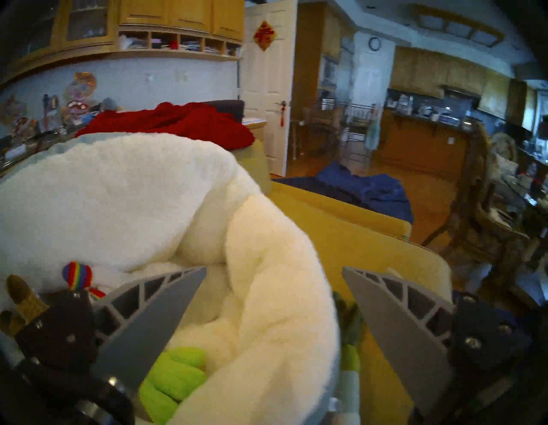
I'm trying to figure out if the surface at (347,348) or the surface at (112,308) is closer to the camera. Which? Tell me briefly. The surface at (112,308) is closer to the camera.
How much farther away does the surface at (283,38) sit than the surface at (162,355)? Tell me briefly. 1780mm, approximately.
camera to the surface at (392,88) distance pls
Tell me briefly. Approximately 4466mm.
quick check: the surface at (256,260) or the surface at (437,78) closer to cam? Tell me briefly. The surface at (256,260), by the look of it.
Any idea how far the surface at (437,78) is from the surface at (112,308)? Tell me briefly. Straight line: 6158mm.
